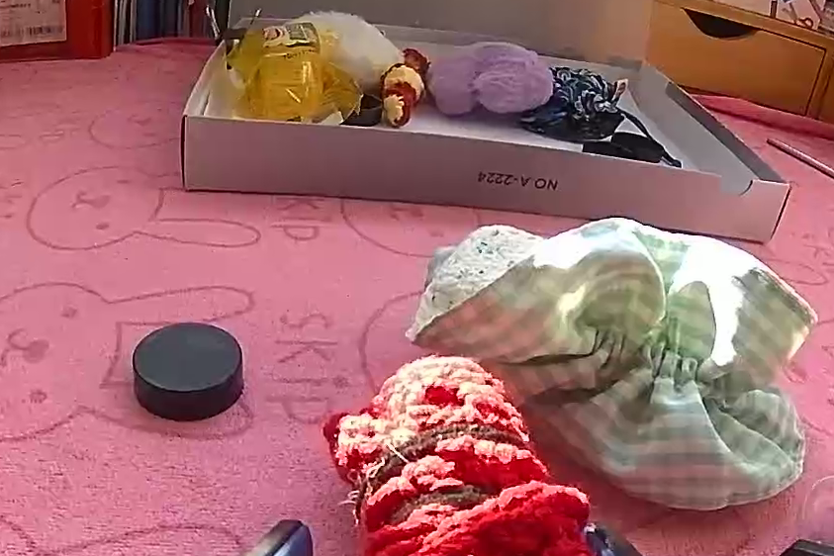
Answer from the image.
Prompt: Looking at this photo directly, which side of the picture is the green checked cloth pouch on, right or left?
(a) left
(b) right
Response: b

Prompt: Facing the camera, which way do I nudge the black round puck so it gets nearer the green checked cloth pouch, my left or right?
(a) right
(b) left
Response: b

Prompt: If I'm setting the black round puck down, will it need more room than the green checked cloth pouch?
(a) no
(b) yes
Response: a

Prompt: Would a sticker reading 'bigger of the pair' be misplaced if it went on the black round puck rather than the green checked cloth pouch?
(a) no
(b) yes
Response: b

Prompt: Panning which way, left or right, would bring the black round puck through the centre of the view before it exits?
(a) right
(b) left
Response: b

